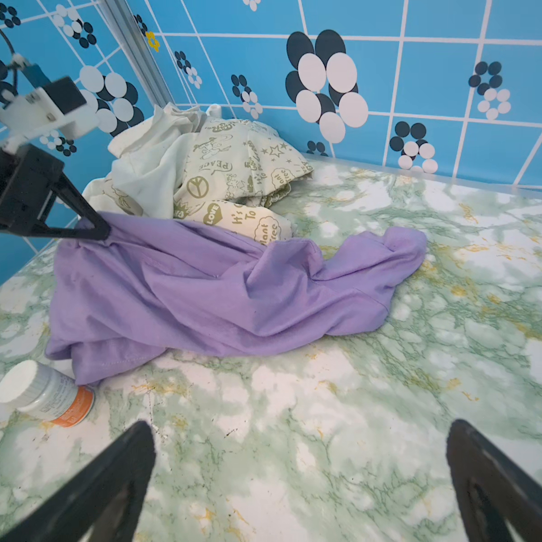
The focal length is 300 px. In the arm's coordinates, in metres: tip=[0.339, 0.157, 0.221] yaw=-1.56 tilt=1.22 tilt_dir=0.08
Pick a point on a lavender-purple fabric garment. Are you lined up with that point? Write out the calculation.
Lavender-purple fabric garment: at (176, 285)
Spot straight below the gripper: (343, 511)
Error right in the picture ≈ -0.155 m
Error up in the picture ≈ 0.181 m
Picture right, in the arm's axes = (cos(yaw), sin(yaw)) = (cos(-1.56), sin(-1.56)) = (0.011, -1.000)
Picture up, in the arm's axes = (-sin(yaw), cos(yaw)) = (1.000, 0.011)
Move = error right · picture right + error up · picture up = -0.155 · (0.011, -1.000) + 0.181 · (1.000, 0.011) = (0.179, 0.157) m
New position = tip + move = (0.339, 0.157) + (0.179, 0.157) = (0.518, 0.314) m
Distance to move = √(0.179² + 0.157²) = 0.238 m
Lined up (within 0.02 m)? 0.238 ≥ 0.02, so no
